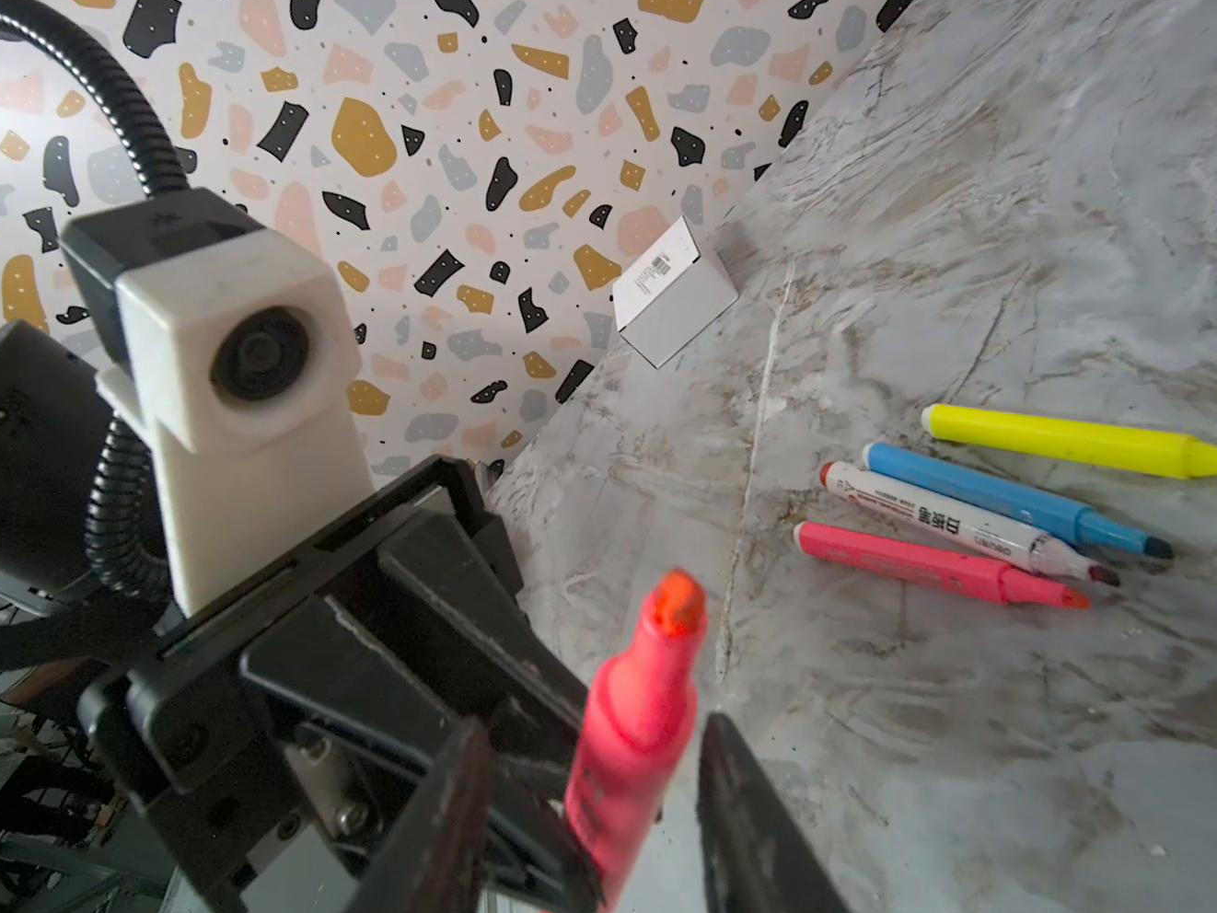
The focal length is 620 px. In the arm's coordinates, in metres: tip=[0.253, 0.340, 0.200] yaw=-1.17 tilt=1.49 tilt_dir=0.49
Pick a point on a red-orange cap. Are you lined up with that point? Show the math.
Red-orange cap: pixel (676, 604)
Spot straight below the gripper: (597, 749)
Gap right in the image: about 0.033 m
Gap up in the image: about -0.004 m
Image right, in the arm's axes = (cos(yaw), sin(yaw)) = (cos(-1.17), sin(-1.17)) = (0.390, -0.921)
Image up, in the arm's axes = (-sin(yaw), cos(yaw)) = (0.921, 0.390)
Move = gap right * image right + gap up * image up = 0.033 * (0.390, -0.921) + (-0.004) * (0.921, 0.390) = (0.009, -0.032) m
New position = tip + move = (0.253, 0.340) + (0.009, -0.032) = (0.262, 0.308) m
Length of the move = sqrt(0.009^2 + (-0.032)^2) = 0.033 m
Lined up (within 0.02 m)? 0.033 >= 0.02, so no
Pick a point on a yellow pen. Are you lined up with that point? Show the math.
Yellow pen: pixel (1118, 447)
Spot straight below the gripper: (597, 749)
Gap right in the image: about 0.105 m
Gap up in the image: about 0.130 m
Image right, in the arm's axes = (cos(yaw), sin(yaw)) = (cos(-1.17), sin(-1.17)) = (0.390, -0.921)
Image up, in the arm's axes = (-sin(yaw), cos(yaw)) = (0.921, 0.390)
Move = gap right * image right + gap up * image up = 0.105 * (0.390, -0.921) + 0.130 * (0.921, 0.390) = (0.161, -0.046) m
New position = tip + move = (0.253, 0.340) + (0.161, -0.046) = (0.414, 0.294) m
Length of the move = sqrt(0.161^2 + (-0.046)^2) = 0.167 m
Lined up (within 0.02 m)? 0.167 >= 0.02, so no
